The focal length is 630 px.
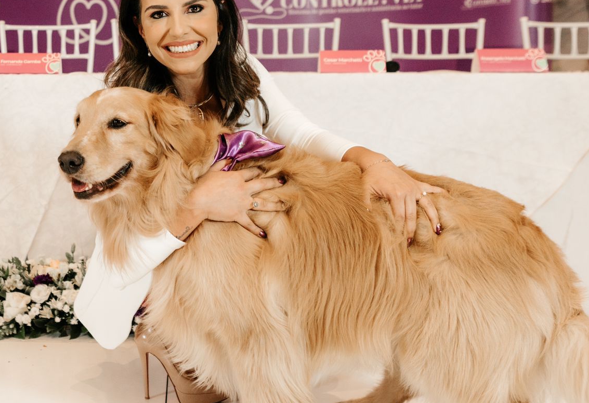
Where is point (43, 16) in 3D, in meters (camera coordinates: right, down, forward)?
(-2.93, -2.16, 7.30)

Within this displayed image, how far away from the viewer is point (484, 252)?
4.84 feet

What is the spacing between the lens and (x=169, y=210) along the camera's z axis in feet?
4.94

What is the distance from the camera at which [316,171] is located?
1.65m

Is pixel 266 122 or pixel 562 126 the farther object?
pixel 562 126

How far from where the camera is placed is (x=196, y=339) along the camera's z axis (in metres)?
1.56

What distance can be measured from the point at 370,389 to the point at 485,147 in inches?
45.4

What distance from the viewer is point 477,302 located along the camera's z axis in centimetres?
145

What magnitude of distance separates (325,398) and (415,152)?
114 centimetres

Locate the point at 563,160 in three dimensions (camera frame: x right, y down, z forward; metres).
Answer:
(1.11, -0.17, 2.68)

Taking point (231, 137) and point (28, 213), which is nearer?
point (231, 137)

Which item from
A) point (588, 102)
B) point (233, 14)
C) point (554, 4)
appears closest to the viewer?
point (233, 14)

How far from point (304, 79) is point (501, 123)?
2.82ft

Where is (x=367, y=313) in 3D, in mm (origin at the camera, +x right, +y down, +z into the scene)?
(177, 273, 1543)

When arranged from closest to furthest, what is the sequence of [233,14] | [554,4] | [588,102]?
[233,14] → [588,102] → [554,4]

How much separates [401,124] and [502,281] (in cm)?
141

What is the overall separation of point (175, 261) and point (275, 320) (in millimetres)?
280

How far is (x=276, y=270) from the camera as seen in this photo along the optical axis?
1513 millimetres

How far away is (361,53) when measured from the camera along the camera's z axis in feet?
10.1

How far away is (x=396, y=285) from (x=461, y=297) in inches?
5.8

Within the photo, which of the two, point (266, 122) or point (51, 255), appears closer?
point (266, 122)

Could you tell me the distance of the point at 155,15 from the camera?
1836 millimetres

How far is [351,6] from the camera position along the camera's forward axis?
736 centimetres
